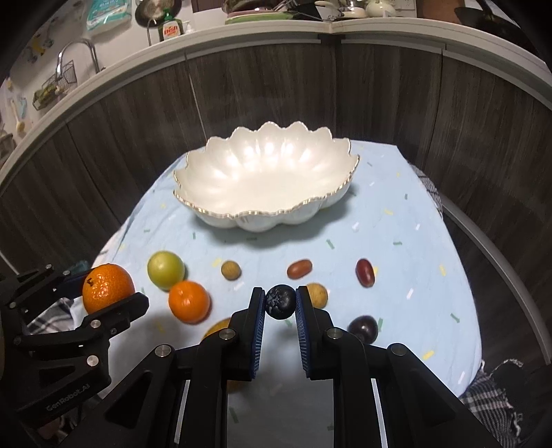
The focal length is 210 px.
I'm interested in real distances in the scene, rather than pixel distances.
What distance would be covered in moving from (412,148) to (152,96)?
2.218 ft

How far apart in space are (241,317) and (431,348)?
195mm

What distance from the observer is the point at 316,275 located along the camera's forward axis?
0.234 m

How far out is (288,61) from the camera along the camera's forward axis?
1.508 ft

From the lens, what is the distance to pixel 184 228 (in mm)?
309

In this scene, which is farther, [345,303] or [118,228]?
[118,228]

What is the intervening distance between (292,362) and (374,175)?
336mm

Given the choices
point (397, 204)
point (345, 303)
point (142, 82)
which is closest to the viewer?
point (345, 303)

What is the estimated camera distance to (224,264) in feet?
0.776

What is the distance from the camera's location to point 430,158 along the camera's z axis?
367 mm

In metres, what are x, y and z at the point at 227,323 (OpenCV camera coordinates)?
(-0.047, 0.078, 0.178)

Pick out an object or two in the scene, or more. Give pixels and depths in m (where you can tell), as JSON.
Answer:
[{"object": "small dark berry", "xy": [280, 302], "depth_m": 0.114}, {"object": "faucet", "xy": [60, 65]}, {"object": "table", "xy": [431, 241], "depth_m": 0.237}, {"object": "white scalloped bowl", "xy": [265, 172], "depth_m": 0.381}, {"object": "soap bottle", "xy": [171, 29]}]

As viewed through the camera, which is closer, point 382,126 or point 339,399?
point 339,399

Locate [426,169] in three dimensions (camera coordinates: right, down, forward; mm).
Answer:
(345, -160, 392)

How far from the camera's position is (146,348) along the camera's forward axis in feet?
0.600

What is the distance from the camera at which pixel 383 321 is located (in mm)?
184

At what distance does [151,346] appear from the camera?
0.605 feet

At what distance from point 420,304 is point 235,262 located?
0.707 feet
